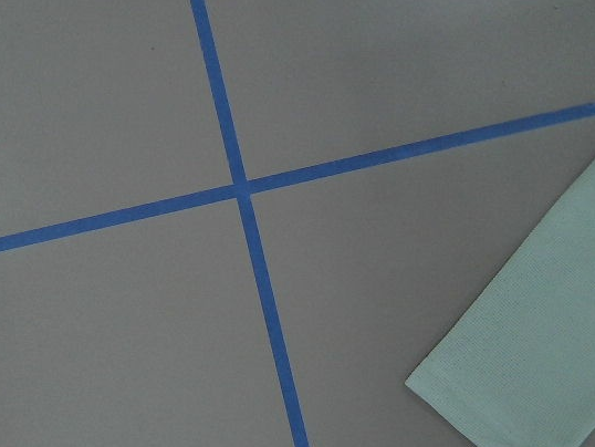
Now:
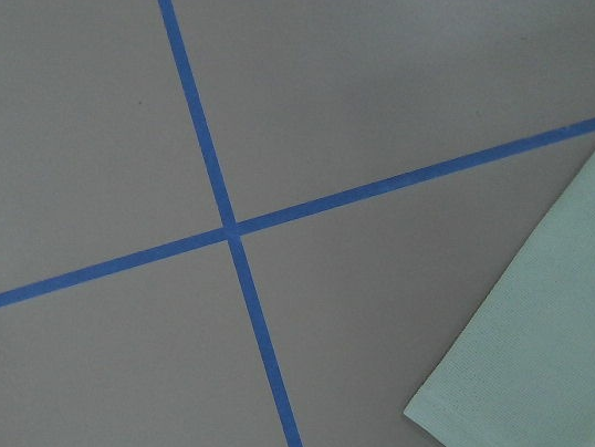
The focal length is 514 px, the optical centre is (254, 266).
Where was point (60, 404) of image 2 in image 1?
[55, 356]
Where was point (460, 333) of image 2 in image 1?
[469, 307]
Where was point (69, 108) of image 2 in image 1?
[77, 48]
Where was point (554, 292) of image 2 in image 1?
[567, 271]
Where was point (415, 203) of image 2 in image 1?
[432, 170]
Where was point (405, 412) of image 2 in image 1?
[406, 382]
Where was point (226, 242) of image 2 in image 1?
[235, 200]
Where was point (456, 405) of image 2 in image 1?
[459, 379]
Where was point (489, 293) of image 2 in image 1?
[501, 268]
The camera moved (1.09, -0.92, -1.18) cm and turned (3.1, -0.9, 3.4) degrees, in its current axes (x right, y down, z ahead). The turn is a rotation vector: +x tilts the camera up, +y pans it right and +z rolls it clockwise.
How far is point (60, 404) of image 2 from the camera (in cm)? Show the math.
Match in image 1: (55, 356)
Lens distortion: small
With the camera's turn undone = (55, 356) rotated by (-3.1, 0.9, -3.4) degrees = (69, 396)
Parallax in x = 69 - 60 = 9 px, too small to triangulate
Depth ≈ 37.3 cm
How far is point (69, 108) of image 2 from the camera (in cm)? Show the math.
Match in image 1: (77, 48)
Lens distortion: small
With the camera's turn undone = (77, 48) rotated by (-3.1, 0.9, -3.4) degrees = (78, 91)
Parallax in y = 91 - 108 = -17 px
Pixels from centre = 91 - 266 = -175 px
Depth = (focal length * move down - pixels from centre * move ahead) / parallax = (514 * (-0.92) - (-175) * (-1.18)) / (-17) = (-472.88 - 206.5) / (-17) = -679.38 / (-17) = 40.0 cm
